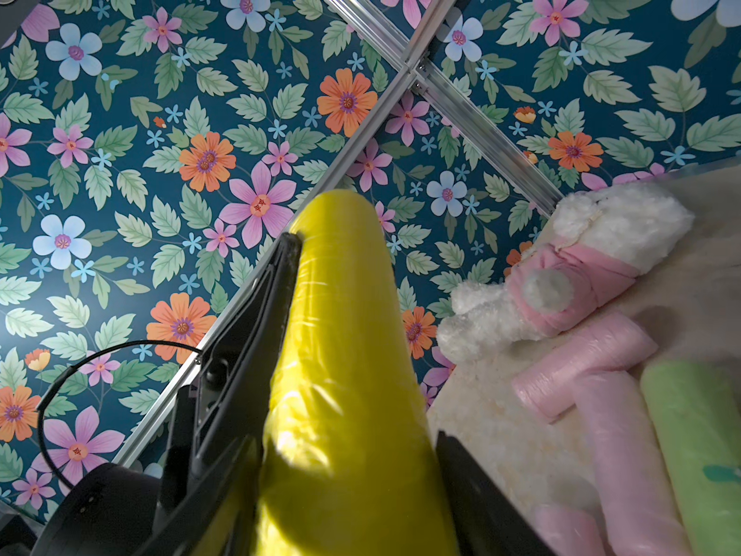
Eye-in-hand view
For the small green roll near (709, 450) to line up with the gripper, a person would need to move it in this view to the left.
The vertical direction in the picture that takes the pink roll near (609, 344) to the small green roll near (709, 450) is down.
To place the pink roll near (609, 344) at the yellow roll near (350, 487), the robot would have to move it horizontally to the left in the image.
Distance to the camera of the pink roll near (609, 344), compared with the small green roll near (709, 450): farther.
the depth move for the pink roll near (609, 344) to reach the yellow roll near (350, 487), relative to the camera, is closer
